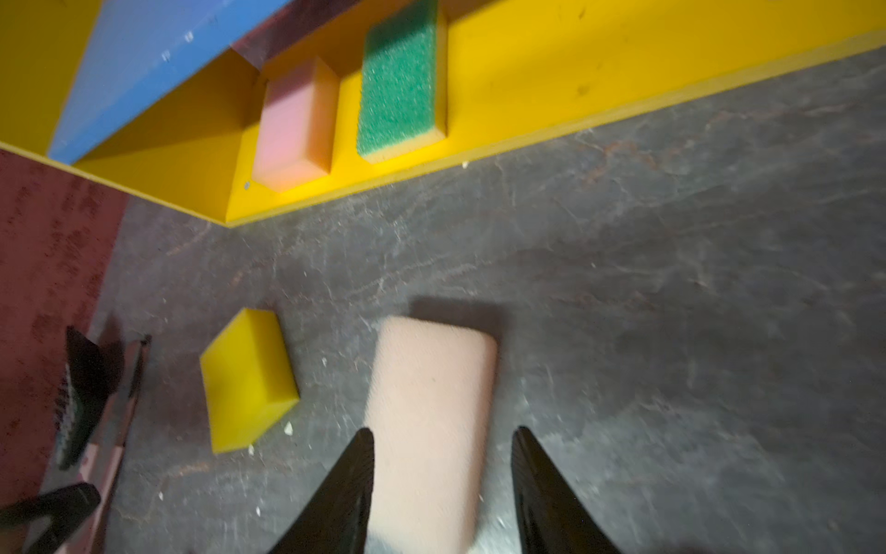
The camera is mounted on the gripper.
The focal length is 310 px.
Prompt: To make space for a caption beside the white sponge @ (x=435, y=362), away from the yellow sponge @ (x=244, y=360), should the image be padded on the left or right edge?
1. right 2. left
Response: 1. right

Prompt: Tap the yellow sponge @ (x=244, y=360) on its right side, camera view. Does the yellow sponge @ (x=244, y=360) end up farther or closer, relative to the green sponge @ (x=401, y=123)?
1. closer 2. farther
Response: 2. farther

Prompt: In the OpenGL convention, where the camera looks down the negative z axis, which object has the more negative z value, the white sponge @ (x=435, y=362) or the pink sponge @ (x=296, y=129)?
1. the pink sponge 2. the white sponge
Response: 1. the pink sponge

